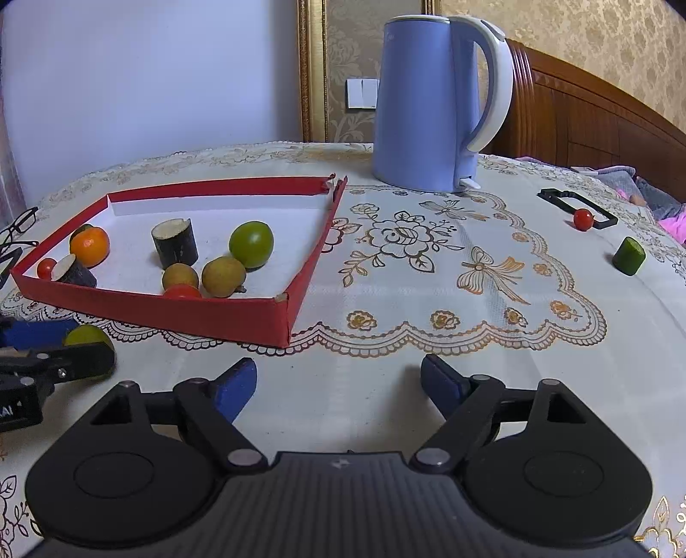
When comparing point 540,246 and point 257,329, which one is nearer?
point 257,329

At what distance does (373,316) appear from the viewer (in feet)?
0.650

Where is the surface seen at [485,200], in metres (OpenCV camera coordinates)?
(0.186, -0.108, 0.365)

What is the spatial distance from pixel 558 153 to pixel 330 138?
780mm

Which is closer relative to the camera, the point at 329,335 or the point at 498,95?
the point at 329,335

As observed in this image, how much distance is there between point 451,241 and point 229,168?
15.32 inches

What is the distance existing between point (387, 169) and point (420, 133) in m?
0.069

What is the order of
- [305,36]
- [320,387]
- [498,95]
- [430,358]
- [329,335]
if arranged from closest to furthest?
[430,358], [320,387], [329,335], [498,95], [305,36]

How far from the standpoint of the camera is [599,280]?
0.733 ft

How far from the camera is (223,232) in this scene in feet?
0.955

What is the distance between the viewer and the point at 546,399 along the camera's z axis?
2.84 inches

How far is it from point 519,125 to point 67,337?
1.105 meters

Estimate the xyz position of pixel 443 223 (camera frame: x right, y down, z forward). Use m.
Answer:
(0.103, -0.061, 0.299)

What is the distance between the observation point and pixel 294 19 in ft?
2.298

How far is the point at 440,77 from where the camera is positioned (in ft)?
0.989

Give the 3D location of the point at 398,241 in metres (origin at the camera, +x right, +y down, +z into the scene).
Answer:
(0.053, -0.038, 0.273)

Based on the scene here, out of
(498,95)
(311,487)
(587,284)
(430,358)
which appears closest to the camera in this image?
(311,487)

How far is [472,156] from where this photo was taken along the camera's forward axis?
35.2 centimetres

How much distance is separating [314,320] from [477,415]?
0.446ft

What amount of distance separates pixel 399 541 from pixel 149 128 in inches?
45.04

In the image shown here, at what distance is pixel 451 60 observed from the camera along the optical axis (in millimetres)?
288

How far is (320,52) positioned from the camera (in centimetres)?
69.9

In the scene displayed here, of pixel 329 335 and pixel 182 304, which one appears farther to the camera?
pixel 329 335
